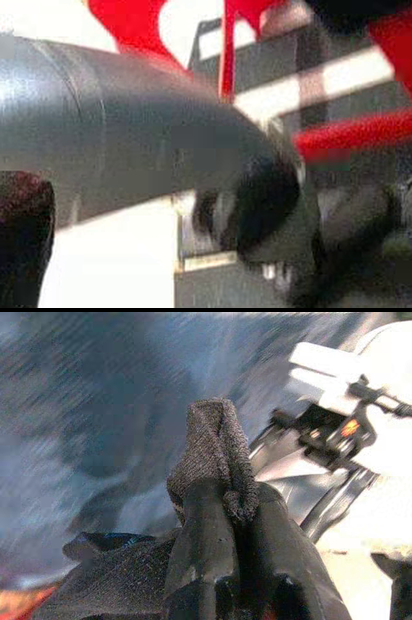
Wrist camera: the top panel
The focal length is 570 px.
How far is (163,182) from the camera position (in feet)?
0.998

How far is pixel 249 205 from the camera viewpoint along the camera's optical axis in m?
0.414

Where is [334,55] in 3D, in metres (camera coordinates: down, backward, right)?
(-0.148, -0.860, 0.195)

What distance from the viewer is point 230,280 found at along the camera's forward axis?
83.2cm

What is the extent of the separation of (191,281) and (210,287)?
38 mm

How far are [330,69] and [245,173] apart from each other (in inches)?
20.65

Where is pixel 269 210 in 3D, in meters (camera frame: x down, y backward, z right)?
(0.044, -0.432, 0.050)

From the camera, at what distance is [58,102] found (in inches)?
9.29

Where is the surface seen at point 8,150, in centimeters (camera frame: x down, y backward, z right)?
(-0.1, -22.4, -7.8)

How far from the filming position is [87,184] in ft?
0.855

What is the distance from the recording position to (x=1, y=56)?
0.231 m

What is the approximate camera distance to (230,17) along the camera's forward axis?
90.5cm

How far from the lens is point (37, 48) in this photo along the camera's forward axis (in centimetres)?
24.6

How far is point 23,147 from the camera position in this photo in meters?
0.227
